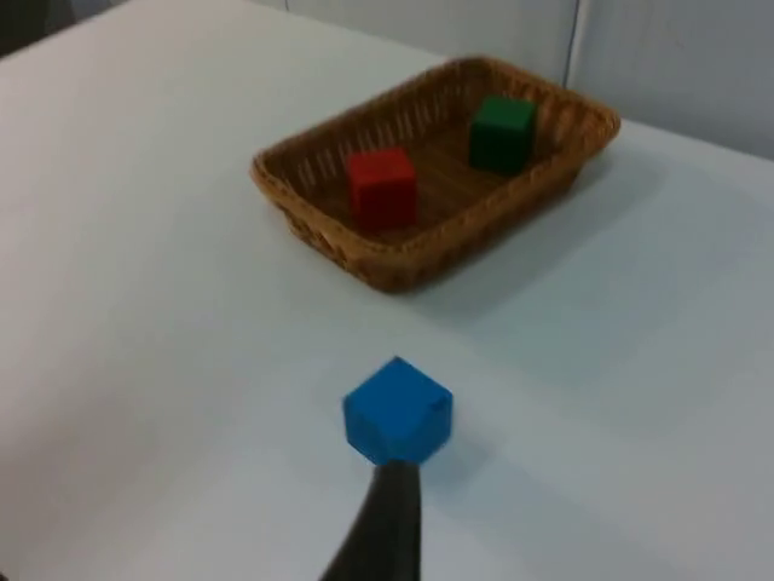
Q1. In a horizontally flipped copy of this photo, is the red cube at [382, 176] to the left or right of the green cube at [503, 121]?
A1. right

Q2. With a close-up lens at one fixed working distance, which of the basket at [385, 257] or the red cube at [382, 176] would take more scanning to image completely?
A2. the basket

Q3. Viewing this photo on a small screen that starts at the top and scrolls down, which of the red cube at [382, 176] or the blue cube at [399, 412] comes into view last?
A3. the blue cube

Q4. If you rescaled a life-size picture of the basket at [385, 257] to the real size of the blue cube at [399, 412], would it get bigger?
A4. no

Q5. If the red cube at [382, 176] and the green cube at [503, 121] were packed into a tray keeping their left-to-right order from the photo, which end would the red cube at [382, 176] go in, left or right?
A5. left

